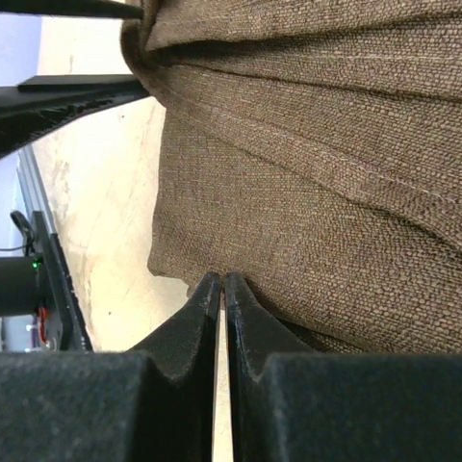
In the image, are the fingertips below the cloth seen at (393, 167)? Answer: yes
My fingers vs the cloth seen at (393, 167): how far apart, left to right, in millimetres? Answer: right 43 mm
